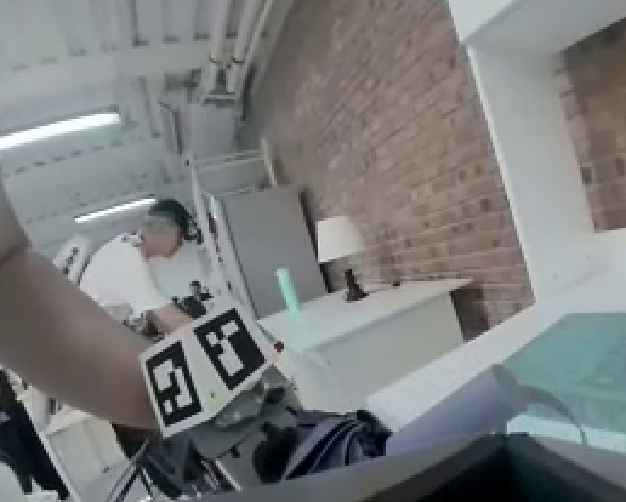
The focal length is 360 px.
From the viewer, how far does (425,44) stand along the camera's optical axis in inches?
44.01

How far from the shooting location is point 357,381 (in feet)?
3.425

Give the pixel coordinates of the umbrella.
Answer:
(457, 413)

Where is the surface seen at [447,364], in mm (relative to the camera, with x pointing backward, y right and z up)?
(-472, 174, -159)

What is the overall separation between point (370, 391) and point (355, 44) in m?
1.414

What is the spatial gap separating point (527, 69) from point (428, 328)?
81.2 centimetres

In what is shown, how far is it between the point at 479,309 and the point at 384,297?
14.88 inches

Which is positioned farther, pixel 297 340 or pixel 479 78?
pixel 297 340

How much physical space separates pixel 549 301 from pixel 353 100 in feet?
4.673

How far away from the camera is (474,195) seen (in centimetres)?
107.4

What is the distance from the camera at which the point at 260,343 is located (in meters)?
0.324

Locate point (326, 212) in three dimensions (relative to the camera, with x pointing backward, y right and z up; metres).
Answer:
(-2.399, 0.077, 0.241)

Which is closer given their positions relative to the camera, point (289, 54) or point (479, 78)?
point (479, 78)

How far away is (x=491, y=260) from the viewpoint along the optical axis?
1071 mm

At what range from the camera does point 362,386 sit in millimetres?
1048

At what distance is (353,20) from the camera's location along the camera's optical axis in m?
1.544

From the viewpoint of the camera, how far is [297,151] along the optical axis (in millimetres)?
2645

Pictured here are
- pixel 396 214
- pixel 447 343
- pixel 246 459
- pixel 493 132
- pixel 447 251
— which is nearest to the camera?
pixel 246 459
